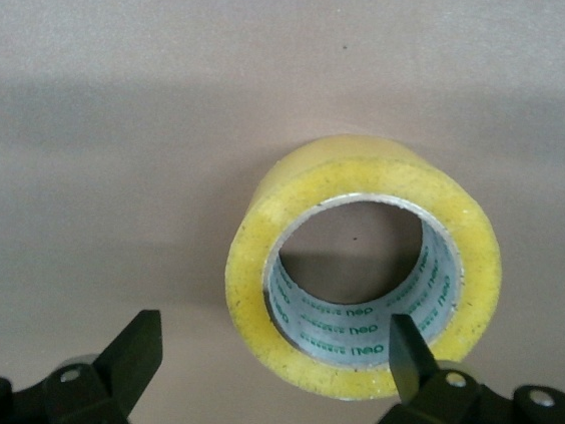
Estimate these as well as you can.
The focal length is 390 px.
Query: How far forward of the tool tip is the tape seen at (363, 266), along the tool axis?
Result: I'd say 4.2 centimeters.
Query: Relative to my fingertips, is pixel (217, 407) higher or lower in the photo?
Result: Pixel (217, 407) is lower in the photo.
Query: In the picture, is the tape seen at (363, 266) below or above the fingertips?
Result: In the picture, the tape seen at (363, 266) is above the fingertips.
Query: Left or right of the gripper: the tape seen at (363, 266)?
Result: right
